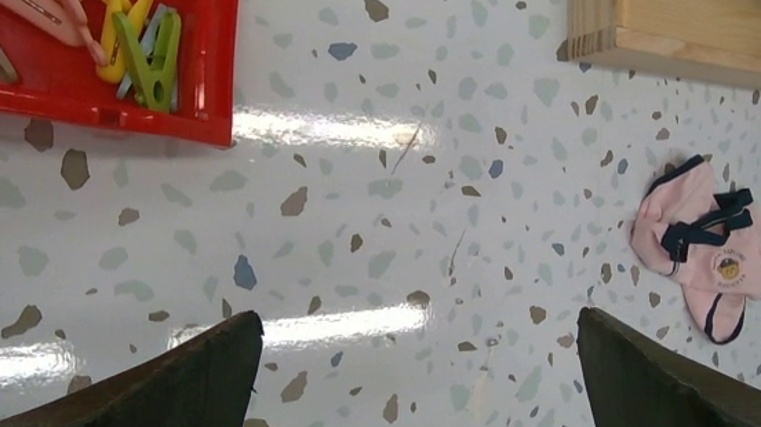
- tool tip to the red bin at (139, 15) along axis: 0.172 m
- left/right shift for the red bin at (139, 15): left by 0.143 m
